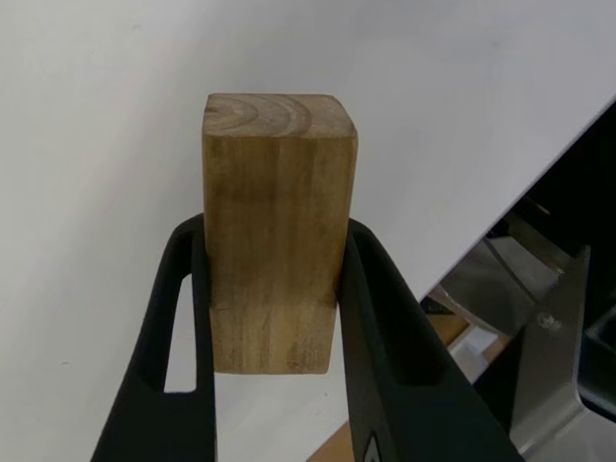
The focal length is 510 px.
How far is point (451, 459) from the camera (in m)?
0.065
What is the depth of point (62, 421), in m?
0.308
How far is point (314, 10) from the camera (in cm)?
20.3
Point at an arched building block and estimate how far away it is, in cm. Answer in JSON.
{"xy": [277, 232], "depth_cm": 10.2}
